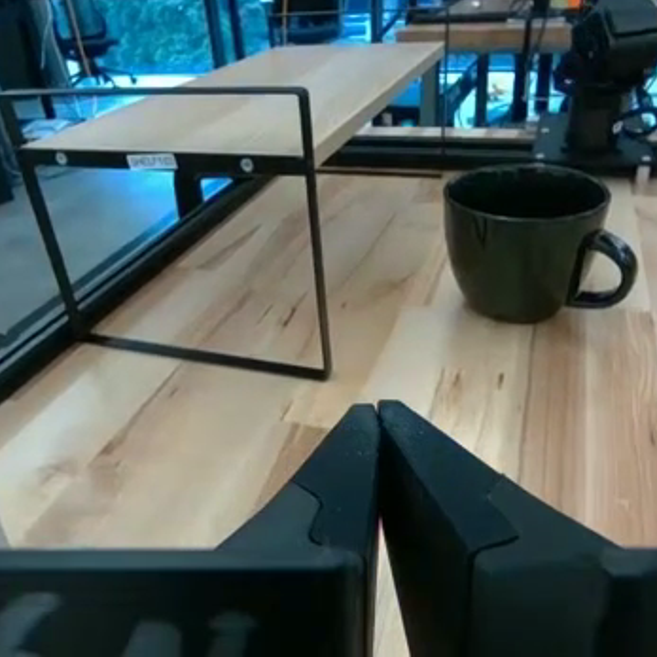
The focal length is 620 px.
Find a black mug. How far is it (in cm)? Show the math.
Location: (519, 250)
Edges: (449, 257), (603, 226)
Span in pixels = sqrt((603 - 449)**2 + (257 - 226)**2) = 157 px
True span ~ 10.1 cm
Distance from the camera = focal length * true span / span in pixels = 620 * 10.1 / 157 = 39.9 cm
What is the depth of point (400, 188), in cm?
70.4
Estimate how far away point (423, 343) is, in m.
0.429
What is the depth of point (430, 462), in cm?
8.0
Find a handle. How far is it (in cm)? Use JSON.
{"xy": [603, 243], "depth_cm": 39.7}
